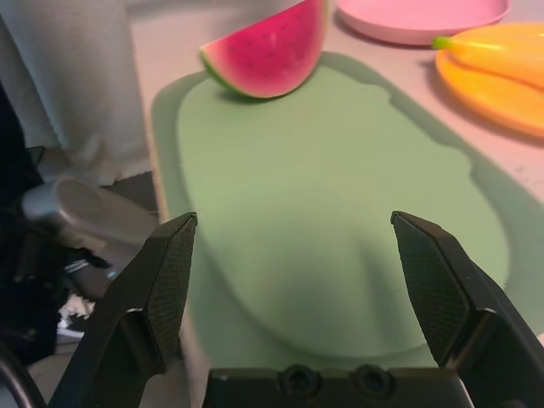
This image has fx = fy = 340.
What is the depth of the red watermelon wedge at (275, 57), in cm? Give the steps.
Real size: about 5.7 cm
Opposite edges: (259, 22), (290, 90)
Apparent size = sqrt((290 - 259)^2 + (90 - 22)^2) = 75 px
Distance = focal length * real size / apparent size = 340 * 5.7 / 75 = 25.8 cm
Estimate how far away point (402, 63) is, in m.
0.313
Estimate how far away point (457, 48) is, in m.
0.284
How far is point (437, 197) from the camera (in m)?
0.198
